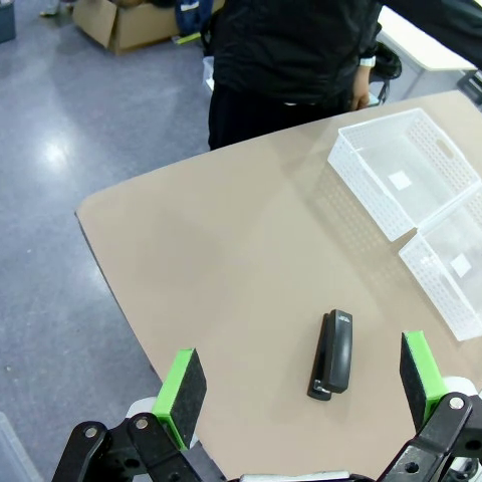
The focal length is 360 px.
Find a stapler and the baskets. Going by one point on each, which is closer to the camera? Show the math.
Stapler: at (333, 353), depth ≈ 43.4 cm
Baskets: at (365, 196), depth ≈ 61.4 cm
Depths: 43.4 < 61.4
Closer: stapler
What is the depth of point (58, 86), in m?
1.674
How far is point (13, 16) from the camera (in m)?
1.619
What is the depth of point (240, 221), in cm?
53.9
